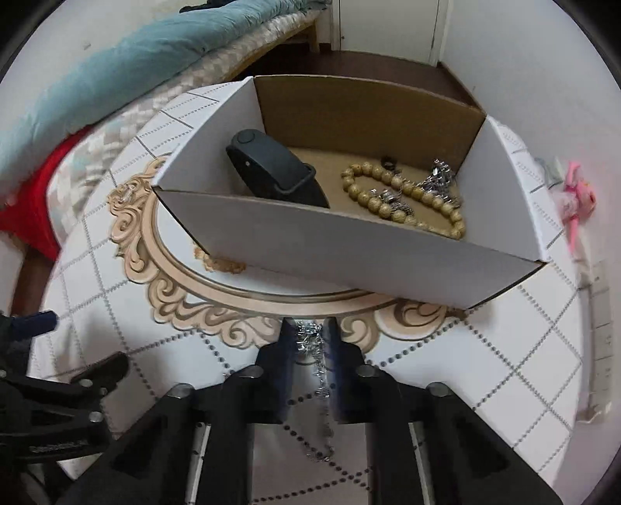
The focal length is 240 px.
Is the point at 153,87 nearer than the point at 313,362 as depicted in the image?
No

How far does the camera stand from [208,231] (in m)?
0.12

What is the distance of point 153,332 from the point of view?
0.13 metres

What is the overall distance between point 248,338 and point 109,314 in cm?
12.4

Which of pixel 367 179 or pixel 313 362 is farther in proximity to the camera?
pixel 367 179

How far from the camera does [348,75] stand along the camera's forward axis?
3.805ft

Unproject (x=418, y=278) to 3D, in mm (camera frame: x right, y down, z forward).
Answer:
(52, 7, 105)

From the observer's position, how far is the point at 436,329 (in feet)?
0.41

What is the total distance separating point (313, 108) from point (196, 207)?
0.395ft

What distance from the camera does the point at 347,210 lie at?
0.525 ft

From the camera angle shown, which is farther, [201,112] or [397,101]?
[201,112]

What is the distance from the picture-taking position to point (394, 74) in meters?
1.19

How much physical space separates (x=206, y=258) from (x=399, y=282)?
122 mm

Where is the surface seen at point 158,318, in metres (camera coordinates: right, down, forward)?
(-0.101, 0.037, 0.137)

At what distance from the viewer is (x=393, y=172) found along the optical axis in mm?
173

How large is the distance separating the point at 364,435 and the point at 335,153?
7.99 inches

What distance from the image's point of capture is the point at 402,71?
1.23m

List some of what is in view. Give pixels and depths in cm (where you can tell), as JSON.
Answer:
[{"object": "wooden bead bracelet", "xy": [408, 194]}, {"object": "patterned table", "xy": [446, 372], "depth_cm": 11.3}, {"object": "pink plush toy", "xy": [578, 194]}, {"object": "white cardboard box", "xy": [349, 248], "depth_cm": 9.6}, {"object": "black wristband", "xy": [271, 166], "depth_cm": 11.4}, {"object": "silver chain", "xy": [309, 338]}]
